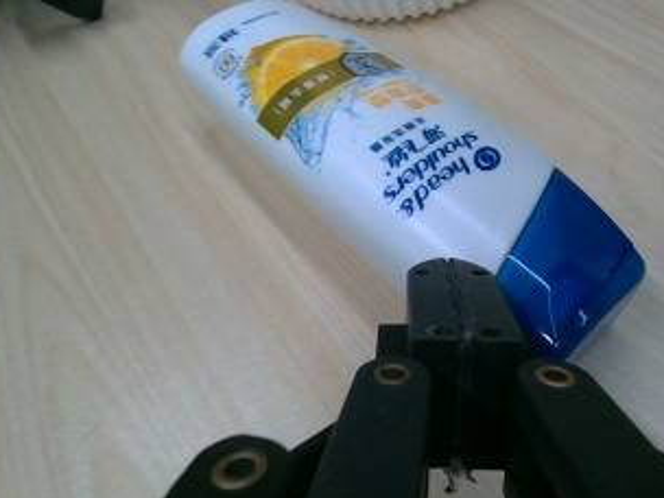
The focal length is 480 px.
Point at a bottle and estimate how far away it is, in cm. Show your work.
Location: (427, 182)
Edge pixels: (352, 245), (457, 98)
Apparent span = sqrt((457 - 352)^2 + (245 - 98)^2) = 181 px
True span ≈ 5.0 cm
Distance from the camera = focal length * true span / apparent span = 480 * 5.0 / 181 = 13.3 cm
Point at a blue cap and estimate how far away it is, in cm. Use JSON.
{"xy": [571, 269], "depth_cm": 9.2}
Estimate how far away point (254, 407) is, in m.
0.13
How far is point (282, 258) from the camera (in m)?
0.16
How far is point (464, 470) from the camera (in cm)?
7.9
